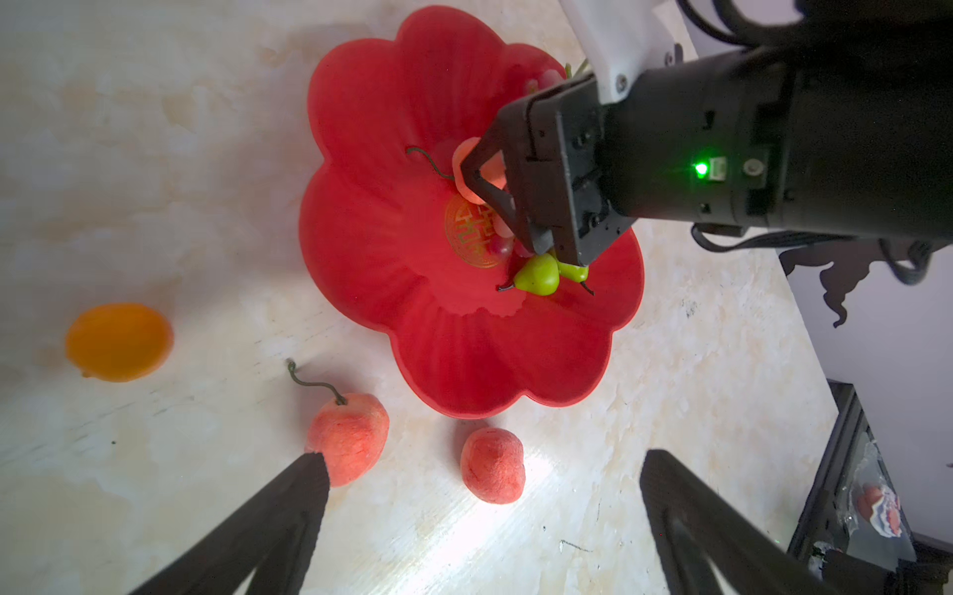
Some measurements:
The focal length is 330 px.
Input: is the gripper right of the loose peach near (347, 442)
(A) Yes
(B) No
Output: (A)
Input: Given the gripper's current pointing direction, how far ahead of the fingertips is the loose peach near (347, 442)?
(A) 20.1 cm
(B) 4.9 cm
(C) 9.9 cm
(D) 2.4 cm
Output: (B)
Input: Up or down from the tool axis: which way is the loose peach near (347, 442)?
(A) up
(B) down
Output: (B)
